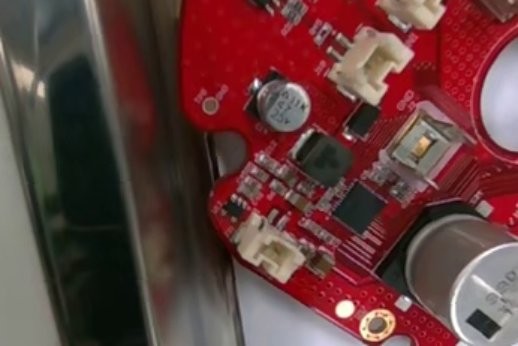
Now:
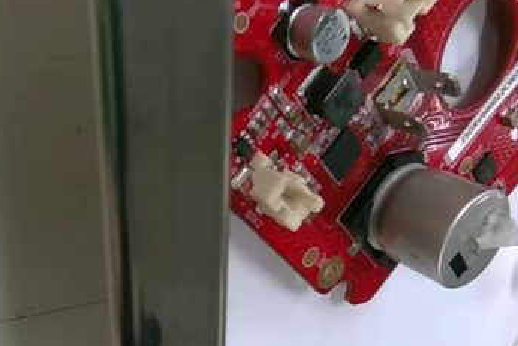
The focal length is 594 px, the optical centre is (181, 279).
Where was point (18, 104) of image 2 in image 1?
out of view
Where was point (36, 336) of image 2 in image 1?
out of view
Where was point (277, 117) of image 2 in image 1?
moved
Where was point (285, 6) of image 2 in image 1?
moved
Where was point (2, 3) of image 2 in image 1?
out of view
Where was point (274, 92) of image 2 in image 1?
moved
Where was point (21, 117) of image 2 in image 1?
out of view
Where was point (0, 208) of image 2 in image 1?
out of view
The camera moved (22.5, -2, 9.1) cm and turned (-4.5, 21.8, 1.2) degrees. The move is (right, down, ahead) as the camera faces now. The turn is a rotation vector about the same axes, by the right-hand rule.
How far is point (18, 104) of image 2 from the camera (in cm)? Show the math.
Match in image 1: out of view, so can't triangulate
Depth by eye: about 9.3 cm
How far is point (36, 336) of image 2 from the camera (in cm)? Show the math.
Match in image 1: out of view, so can't triangulate
Depth by eye: about 10.9 cm
